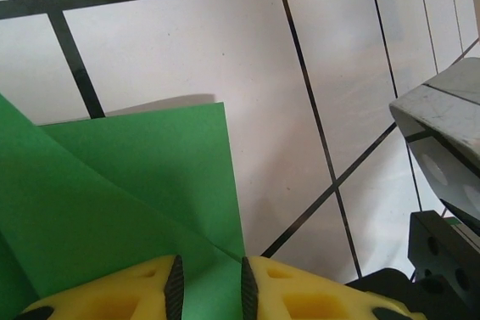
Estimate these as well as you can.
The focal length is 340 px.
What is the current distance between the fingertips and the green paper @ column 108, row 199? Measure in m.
That's about 0.035 m.

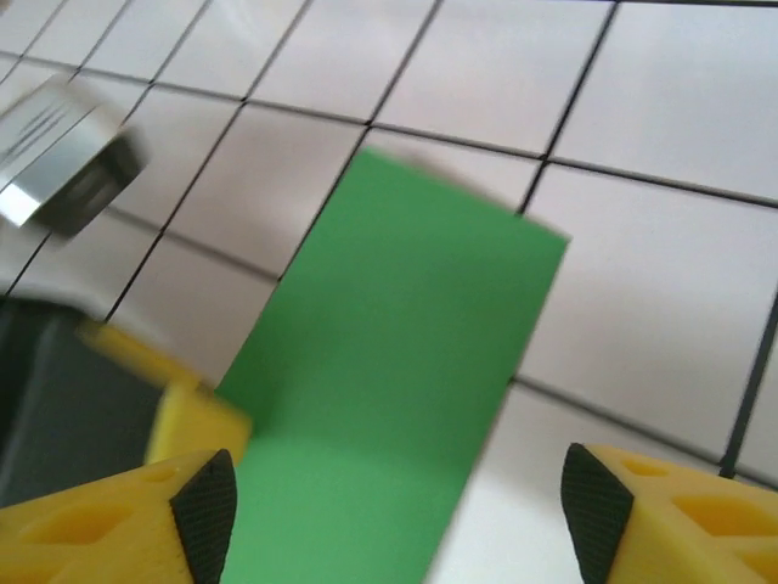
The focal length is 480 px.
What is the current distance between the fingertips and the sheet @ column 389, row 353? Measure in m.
That's about 0.119 m.

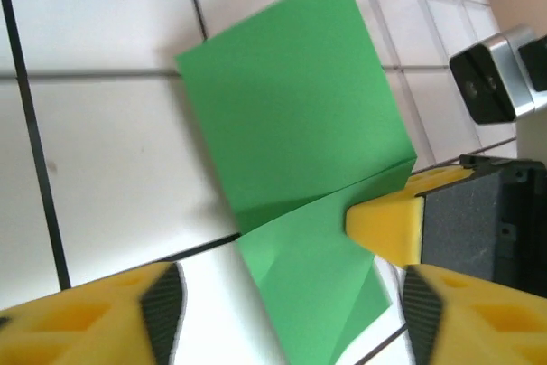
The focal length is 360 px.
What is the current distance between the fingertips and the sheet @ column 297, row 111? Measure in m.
That's about 0.100 m.

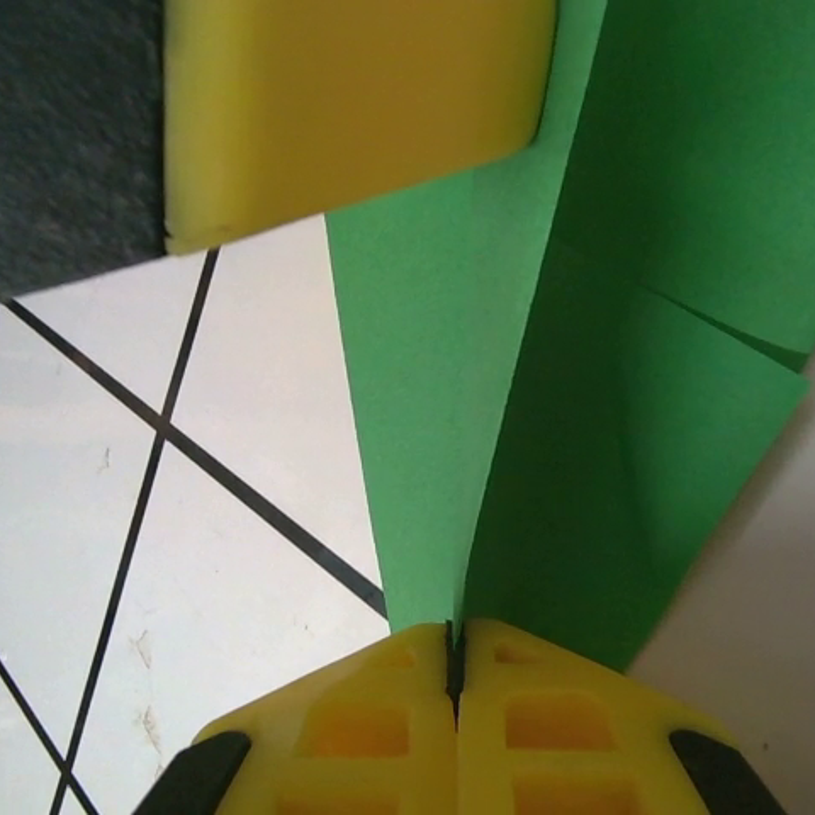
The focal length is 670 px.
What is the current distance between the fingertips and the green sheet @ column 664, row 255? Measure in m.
That's about 0.061 m.

